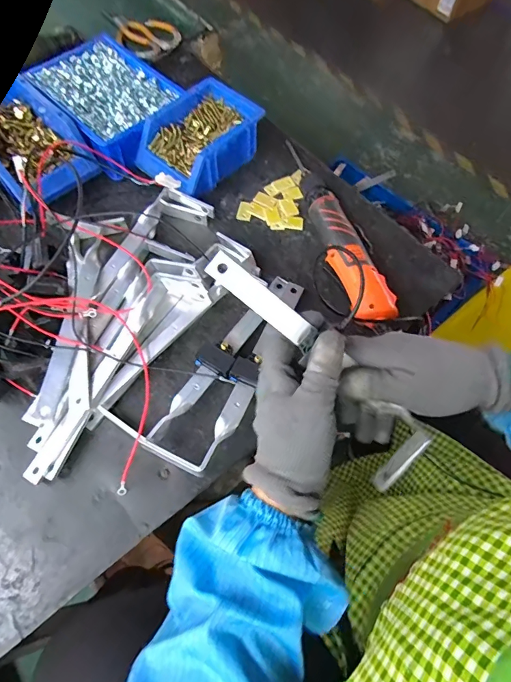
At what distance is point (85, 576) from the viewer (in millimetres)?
371

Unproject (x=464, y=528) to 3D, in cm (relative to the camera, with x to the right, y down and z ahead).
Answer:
(13.7, 12.3, 27.1)

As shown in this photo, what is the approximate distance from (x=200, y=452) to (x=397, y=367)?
212 millimetres

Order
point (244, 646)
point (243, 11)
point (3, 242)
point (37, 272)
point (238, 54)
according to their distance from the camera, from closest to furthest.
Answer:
point (244, 646) < point (37, 272) < point (3, 242) < point (238, 54) < point (243, 11)

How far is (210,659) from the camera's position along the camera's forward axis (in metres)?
0.249

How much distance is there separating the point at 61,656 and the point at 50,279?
1.172 feet

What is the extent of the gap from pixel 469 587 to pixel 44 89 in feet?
2.326

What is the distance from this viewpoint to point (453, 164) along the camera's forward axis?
5.558ft

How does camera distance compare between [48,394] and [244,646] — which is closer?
[244,646]

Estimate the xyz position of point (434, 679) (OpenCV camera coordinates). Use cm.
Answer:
(8.2, 15.6, 19.1)

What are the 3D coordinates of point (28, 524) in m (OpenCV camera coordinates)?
(-0.214, 0.173, 0.390)

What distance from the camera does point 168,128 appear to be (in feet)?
1.810

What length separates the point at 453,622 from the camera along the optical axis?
20.8 cm

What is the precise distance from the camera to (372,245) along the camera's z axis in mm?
532

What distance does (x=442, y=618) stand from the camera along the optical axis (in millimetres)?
216

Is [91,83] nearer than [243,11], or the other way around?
[91,83]

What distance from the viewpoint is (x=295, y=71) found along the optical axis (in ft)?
6.406

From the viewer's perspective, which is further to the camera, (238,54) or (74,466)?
(238,54)

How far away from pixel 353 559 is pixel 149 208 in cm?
49.0

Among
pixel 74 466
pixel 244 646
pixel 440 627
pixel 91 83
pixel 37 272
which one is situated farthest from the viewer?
pixel 91 83

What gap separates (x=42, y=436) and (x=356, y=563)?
351 millimetres

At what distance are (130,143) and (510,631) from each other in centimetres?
59.8

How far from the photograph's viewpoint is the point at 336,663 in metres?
0.384
